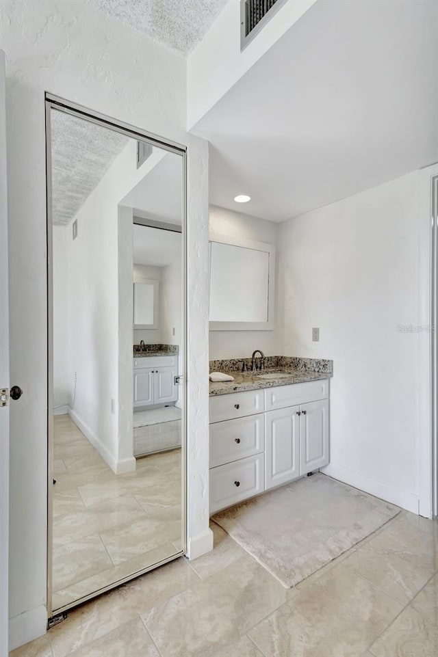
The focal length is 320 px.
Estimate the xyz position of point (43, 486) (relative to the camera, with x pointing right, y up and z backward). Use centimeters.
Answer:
(-71, -64, -128)

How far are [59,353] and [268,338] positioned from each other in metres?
2.08

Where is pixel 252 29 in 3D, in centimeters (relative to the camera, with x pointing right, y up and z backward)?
(13, 118, -125)

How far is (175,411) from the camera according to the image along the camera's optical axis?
67.4 inches

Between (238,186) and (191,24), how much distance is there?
40.2 inches

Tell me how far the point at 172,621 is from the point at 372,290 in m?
2.31

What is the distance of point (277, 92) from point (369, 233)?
1.40 meters

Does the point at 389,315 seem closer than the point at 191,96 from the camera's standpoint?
No

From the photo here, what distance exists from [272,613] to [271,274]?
8.13 feet

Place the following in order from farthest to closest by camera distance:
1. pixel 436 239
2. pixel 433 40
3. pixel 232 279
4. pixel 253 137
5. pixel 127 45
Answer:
1. pixel 232 279
2. pixel 436 239
3. pixel 253 137
4. pixel 127 45
5. pixel 433 40

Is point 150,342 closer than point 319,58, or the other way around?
point 319,58

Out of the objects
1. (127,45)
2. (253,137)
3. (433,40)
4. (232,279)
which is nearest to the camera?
(433,40)

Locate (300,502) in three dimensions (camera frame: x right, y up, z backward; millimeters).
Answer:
(577, -1242, -2250)

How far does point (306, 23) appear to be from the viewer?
1.08 metres

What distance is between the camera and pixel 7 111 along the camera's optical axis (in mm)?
1207

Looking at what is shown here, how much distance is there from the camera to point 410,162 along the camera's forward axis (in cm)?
204

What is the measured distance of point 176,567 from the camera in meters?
1.63

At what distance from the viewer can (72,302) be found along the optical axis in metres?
1.41

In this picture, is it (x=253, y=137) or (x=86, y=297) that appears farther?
(x=253, y=137)

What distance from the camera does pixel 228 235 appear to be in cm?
281

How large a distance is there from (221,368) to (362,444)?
4.12 feet

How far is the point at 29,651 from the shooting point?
121cm

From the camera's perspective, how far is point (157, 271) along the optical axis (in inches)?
65.2
